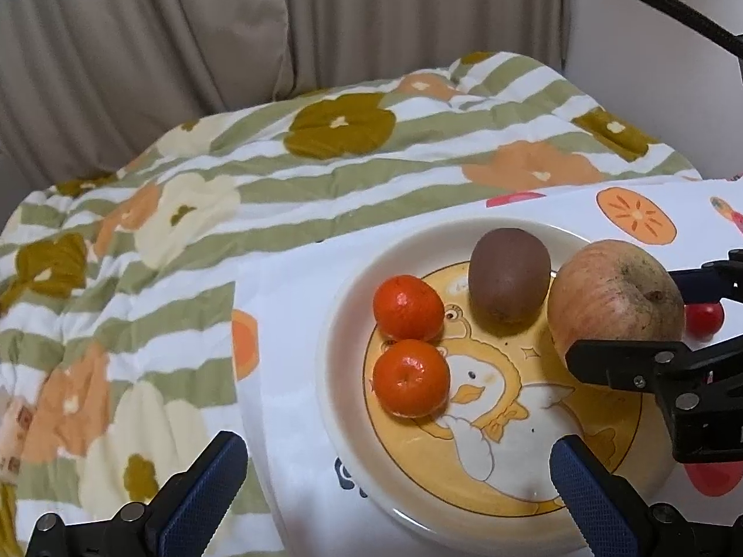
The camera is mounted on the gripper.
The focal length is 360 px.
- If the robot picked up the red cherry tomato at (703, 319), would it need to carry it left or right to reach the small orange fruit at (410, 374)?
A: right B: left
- B
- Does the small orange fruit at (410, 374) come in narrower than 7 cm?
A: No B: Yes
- B
